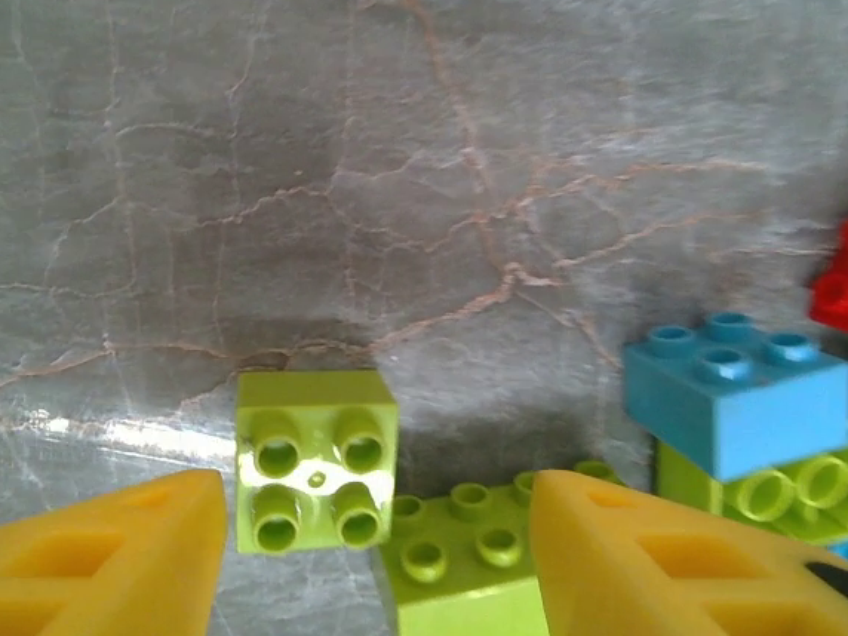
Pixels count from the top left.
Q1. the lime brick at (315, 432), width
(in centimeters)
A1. 3.1

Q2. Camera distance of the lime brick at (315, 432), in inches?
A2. 4.4

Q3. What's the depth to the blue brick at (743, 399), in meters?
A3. 0.114

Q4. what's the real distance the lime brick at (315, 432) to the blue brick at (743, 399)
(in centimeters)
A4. 8.5

